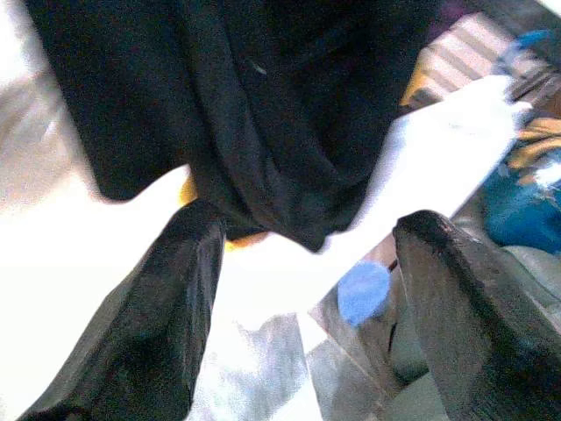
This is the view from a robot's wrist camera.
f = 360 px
estimated depth of the spot at pixel column 426, row 296: 3.2 inches
3D distance between the spot at pixel column 336, row 354 and the spot at pixel column 209, row 296: 36.6 inches
the spot at pixel column 264, row 328 distance to camera: 34.5 inches
line length the spot at pixel column 373, row 331 to the spot at pixel column 426, row 296: 40.9 inches
the spot at pixel column 509, row 255 or the spot at pixel column 373, row 331 farther away: the spot at pixel column 373, row 331
camera-nearest of the spot at pixel column 209, row 296 and the spot at pixel column 336, row 354: the spot at pixel column 209, row 296
measured depth of the spot at pixel column 518, row 230: 33.8 inches
